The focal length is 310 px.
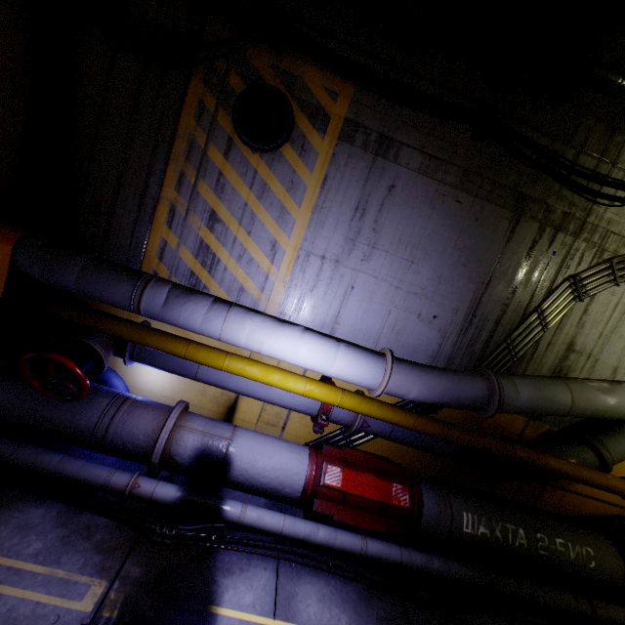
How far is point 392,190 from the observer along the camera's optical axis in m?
4.52

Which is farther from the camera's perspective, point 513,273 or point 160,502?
point 513,273

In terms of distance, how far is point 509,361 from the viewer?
506cm

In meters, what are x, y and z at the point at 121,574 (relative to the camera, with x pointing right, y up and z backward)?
(-1.74, -2.39, -2.85)

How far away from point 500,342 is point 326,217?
3432 mm

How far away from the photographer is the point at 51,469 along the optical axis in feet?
10.9

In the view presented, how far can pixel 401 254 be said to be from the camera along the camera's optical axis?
15.4ft

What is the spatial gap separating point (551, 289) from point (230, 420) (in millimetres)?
5518

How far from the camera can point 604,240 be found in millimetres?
4805

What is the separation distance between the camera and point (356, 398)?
3.99 m

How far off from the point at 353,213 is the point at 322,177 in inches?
26.1

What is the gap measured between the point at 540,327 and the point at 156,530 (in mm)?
5853

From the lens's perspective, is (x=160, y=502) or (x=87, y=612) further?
(x=160, y=502)

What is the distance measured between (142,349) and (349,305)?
2.94 meters

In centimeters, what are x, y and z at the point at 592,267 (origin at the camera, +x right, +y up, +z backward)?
(434, 70, -485)

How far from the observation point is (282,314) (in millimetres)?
4809

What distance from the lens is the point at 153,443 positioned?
3760mm

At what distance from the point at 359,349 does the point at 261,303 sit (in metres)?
1.75

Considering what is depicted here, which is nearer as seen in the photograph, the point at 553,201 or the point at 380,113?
the point at 380,113

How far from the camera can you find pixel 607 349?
203 inches

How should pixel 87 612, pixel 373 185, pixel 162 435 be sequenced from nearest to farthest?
pixel 87 612 < pixel 162 435 < pixel 373 185

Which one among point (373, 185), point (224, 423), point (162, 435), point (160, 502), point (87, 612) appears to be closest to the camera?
point (87, 612)

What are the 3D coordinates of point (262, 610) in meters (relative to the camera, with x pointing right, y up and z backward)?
(-0.48, -2.83, -2.97)
